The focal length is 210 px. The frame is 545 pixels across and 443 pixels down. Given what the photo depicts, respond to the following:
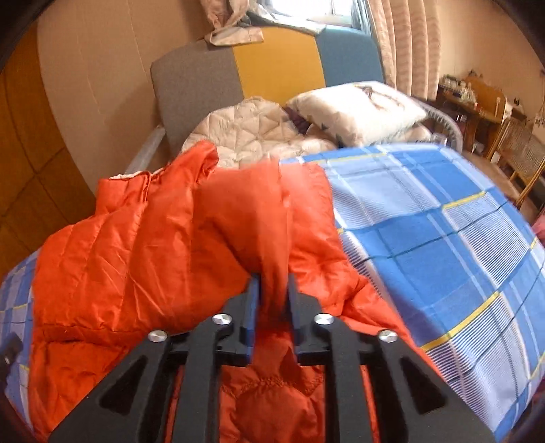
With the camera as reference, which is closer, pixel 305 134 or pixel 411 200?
pixel 411 200

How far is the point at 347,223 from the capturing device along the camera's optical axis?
245 millimetres

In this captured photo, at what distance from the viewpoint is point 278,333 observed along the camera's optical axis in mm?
136

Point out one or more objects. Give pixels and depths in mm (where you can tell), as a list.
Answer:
- blue plaid bed cover [426,239]: 212 mm
- wicker chair [521,150]
- beige quilted garment [249,136]: 681 mm
- white pillow [358,109]: 543 mm

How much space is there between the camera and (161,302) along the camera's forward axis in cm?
12.0

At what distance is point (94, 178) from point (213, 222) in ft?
5.350

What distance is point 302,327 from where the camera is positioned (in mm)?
75

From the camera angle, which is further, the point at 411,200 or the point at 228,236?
the point at 411,200

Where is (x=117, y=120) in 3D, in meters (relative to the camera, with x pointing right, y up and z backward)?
(-0.949, 0.657, -0.901)

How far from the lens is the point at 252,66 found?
686mm

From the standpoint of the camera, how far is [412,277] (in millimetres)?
185

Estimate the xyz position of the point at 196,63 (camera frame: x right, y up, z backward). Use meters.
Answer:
(-0.319, 0.684, -0.636)

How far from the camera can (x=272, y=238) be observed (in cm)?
11.8

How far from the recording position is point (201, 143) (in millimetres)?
297

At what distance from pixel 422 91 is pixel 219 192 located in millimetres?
1542

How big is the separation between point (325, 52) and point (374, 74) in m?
0.304

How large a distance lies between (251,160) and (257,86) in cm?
42.5

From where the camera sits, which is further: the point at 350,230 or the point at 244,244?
the point at 350,230
